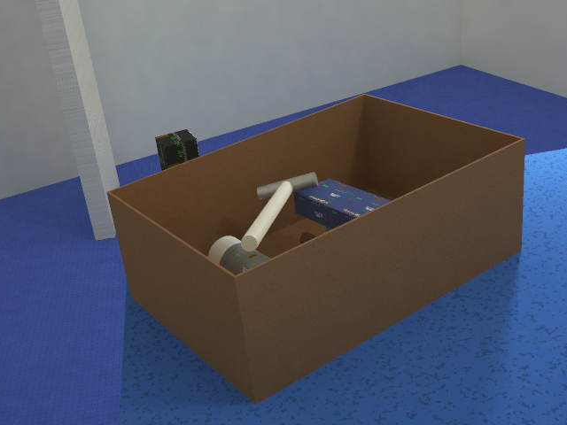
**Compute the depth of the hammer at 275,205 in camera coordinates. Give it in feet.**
4.2 ft

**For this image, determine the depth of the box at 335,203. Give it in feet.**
4.5 ft

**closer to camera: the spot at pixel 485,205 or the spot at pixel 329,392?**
the spot at pixel 329,392

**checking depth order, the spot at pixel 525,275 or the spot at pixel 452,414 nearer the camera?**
the spot at pixel 452,414

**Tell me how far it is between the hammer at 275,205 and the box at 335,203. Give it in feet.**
0.5 ft

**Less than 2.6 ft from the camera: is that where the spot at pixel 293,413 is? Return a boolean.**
false

